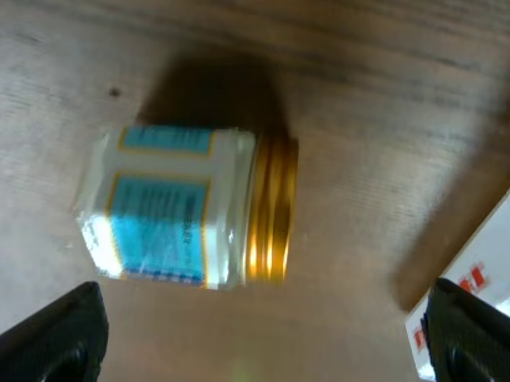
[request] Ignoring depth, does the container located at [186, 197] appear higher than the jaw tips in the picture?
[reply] yes
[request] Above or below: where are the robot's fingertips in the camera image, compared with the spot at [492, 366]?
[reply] above
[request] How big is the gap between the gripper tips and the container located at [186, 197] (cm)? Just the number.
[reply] 3.1
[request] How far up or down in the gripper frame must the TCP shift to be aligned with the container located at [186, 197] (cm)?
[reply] up 2.5
